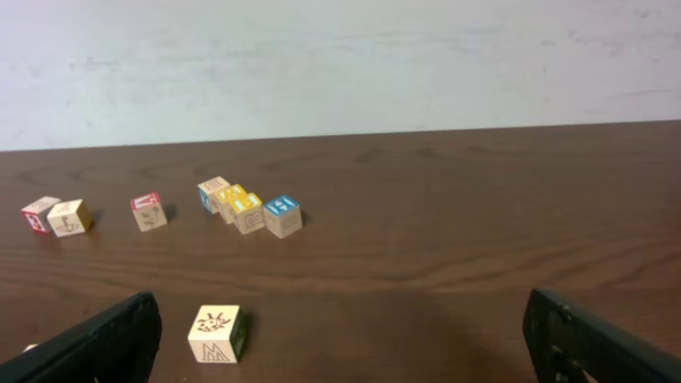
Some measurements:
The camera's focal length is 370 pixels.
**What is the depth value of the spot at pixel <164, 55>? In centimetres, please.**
54.6

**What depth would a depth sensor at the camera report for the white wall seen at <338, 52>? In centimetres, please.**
53.5

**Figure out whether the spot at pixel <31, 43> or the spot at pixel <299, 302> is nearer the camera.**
spot at pixel <299, 302>

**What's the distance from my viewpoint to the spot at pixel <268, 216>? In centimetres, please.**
38.6

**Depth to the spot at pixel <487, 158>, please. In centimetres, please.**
51.7

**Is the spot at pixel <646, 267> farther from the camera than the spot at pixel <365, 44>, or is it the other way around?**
spot at pixel <365, 44>

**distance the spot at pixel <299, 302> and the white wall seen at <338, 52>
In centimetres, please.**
37.1

